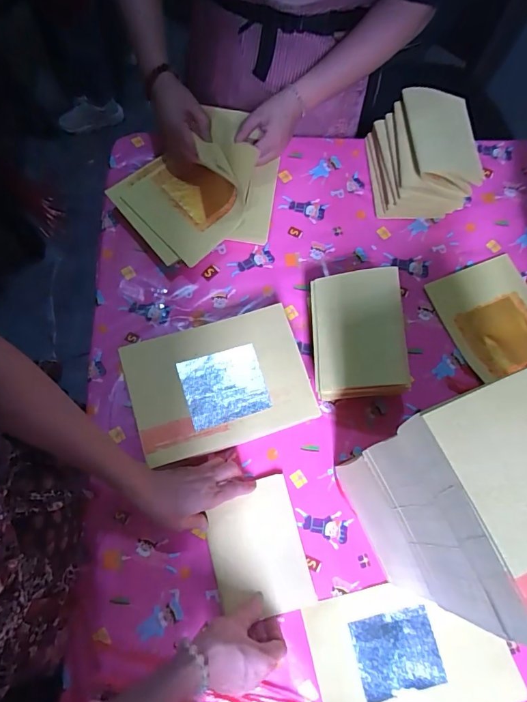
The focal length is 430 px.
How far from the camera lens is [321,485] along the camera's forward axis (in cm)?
58.7

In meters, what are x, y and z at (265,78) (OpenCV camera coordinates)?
(0.002, -0.434, 0.702)

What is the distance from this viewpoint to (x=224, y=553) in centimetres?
53.3

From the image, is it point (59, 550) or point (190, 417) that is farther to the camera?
point (190, 417)

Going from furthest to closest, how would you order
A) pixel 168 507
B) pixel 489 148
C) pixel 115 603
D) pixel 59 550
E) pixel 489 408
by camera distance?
pixel 489 148
pixel 115 603
pixel 168 507
pixel 59 550
pixel 489 408

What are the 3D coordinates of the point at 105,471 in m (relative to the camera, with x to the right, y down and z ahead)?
(-0.162, 0.124, 0.426)

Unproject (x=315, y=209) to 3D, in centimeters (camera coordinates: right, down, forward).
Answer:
(8.4, -23.1, 71.9)

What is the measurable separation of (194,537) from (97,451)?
211mm

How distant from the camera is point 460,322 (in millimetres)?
681

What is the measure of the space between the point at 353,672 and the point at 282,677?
0.284ft

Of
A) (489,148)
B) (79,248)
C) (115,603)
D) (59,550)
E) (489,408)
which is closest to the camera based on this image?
(489,408)

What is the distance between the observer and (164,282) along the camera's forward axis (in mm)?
661

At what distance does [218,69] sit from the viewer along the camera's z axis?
0.732m

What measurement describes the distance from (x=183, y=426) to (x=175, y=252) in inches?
10.57

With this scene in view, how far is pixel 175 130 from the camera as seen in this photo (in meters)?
0.654

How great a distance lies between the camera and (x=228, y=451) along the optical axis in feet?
1.932

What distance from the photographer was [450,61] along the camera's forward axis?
1.264 m

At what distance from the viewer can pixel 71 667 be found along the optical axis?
1.601ft

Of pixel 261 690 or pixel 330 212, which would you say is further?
pixel 330 212

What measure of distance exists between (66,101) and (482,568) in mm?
1887

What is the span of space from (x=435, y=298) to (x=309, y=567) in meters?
0.442

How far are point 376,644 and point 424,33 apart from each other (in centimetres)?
144.6

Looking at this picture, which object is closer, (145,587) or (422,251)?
(145,587)
